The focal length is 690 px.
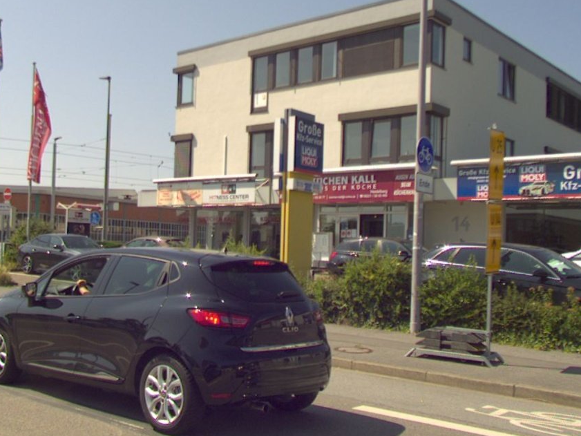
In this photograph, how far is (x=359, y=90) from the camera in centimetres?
2881

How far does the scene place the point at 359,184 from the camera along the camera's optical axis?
2576cm

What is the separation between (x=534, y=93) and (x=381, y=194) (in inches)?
578

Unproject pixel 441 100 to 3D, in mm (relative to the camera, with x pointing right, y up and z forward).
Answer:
(5692, 4401, 27886)

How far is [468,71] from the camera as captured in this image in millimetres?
29945

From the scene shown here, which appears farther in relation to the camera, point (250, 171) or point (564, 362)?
point (250, 171)

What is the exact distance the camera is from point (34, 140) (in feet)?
84.1

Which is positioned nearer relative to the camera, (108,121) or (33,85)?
(33,85)

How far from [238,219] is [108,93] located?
10.1 meters

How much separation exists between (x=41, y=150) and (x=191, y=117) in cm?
1049

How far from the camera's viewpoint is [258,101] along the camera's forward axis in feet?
105

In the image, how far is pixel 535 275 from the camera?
12.2m

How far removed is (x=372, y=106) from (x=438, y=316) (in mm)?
17760

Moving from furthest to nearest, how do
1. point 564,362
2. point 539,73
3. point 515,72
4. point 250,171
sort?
point 539,73
point 515,72
point 250,171
point 564,362

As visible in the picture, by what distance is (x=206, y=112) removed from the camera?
112 feet

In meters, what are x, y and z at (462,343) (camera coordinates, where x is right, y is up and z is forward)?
(2.17, -1.57, 9.37)

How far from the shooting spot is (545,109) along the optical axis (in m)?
37.4

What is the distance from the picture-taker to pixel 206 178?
33795mm

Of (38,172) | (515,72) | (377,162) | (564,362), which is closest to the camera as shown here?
(564,362)

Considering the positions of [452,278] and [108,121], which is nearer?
[452,278]

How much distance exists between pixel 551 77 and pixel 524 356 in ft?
101

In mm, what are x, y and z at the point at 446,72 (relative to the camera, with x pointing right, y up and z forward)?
(5951, 5490, 28236)

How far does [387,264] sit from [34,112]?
18.1 m
